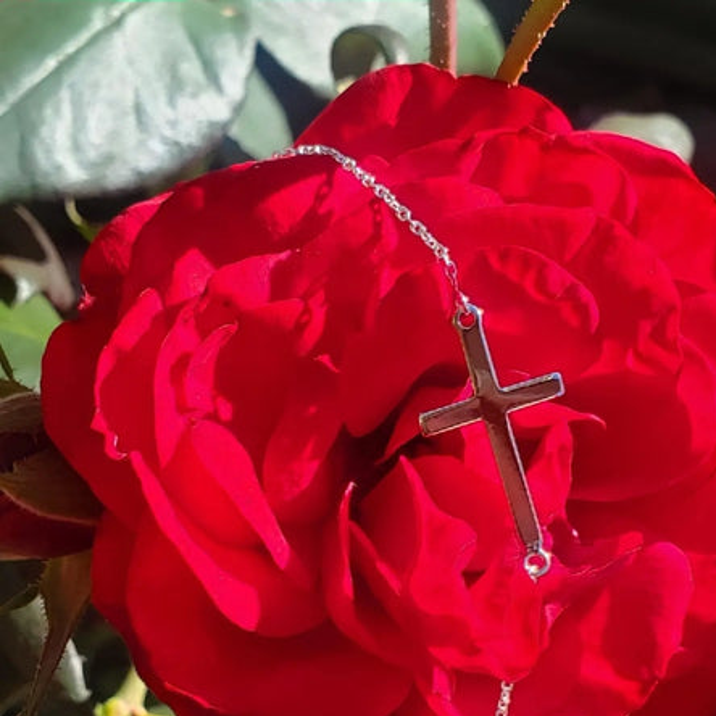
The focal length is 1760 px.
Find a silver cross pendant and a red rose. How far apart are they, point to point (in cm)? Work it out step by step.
Silver cross pendant: at (497, 426), depth ~ 19.3 cm
Red rose: at (392, 524), depth ~ 19.2 cm
Gap across the image ~ 1.6 cm
Depth gap = 19.3 - 19.2 = 0.1 cm
Distance = sqrt(gap across the image**2 + depth gap**2) = sqrt(1.6**2 + 0.1**2) = 1.6 cm
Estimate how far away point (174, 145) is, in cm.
25.1
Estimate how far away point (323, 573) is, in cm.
19.1
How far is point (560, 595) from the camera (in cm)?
19.5
